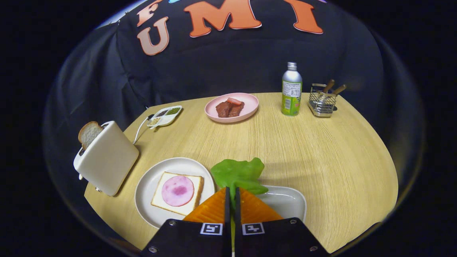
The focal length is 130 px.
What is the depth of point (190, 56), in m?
0.596
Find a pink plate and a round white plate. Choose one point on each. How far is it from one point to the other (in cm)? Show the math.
Pink plate: pixel (248, 98), depth ≈ 53.1 cm
Round white plate: pixel (182, 165), depth ≈ 29.9 cm
Difference across the image ≈ 32.2 cm
Depth difference = 53.1 - 29.9 = 23.2 cm
Total distance = √(difference across the image² + depth difference²) = √(32.2² + 23.2²) = 39.7 cm
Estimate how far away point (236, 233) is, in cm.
6.2
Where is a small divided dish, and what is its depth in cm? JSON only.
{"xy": [163, 118], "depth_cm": 53.5}
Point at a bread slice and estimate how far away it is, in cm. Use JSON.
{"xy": [184, 209], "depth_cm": 19.3}
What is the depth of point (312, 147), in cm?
29.5
